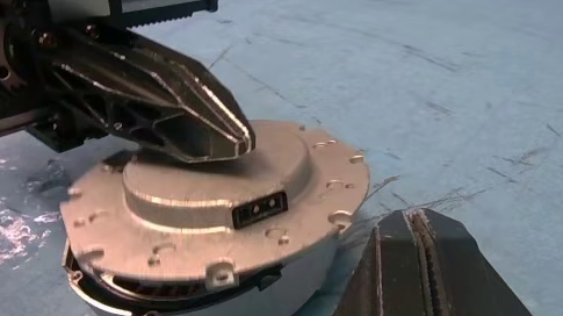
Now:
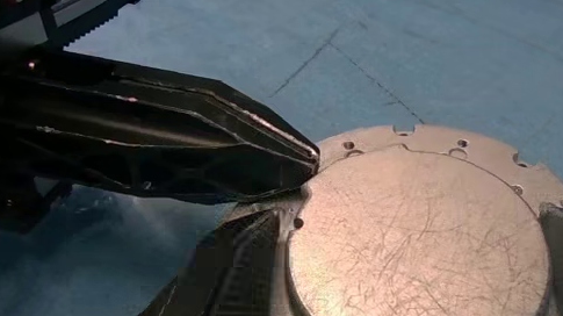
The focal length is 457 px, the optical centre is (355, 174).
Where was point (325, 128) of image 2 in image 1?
hidden
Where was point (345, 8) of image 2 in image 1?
[236, 31]
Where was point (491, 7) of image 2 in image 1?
[348, 14]
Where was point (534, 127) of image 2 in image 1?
[362, 88]
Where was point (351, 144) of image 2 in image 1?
hidden
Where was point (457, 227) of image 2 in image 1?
hidden
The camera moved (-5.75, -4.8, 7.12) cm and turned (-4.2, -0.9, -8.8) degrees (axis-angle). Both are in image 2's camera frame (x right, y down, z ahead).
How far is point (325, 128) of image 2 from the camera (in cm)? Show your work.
In image 1: hidden, so can't triangulate
Depth by eye ≈ 18.7 cm
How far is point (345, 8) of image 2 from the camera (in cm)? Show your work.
In image 1: (236, 31)
Lens distortion: small
Corrected for the turn = (236, 31) rotated by (4.2, 0.9, 8.8) degrees = (267, -23)
Disparity in x = 267 - 345 = -78 px
Pixels from centre = 267 - 355 = -88 px
Depth = (focal length * move right - pixels from centre * move ahead) / disparity = (457 * (-5.75) - (-88) * 7.12) / (-78) = (-2627.75 - (-626.56)) / (-78) = -2001.19 / (-78) = 25.7 cm
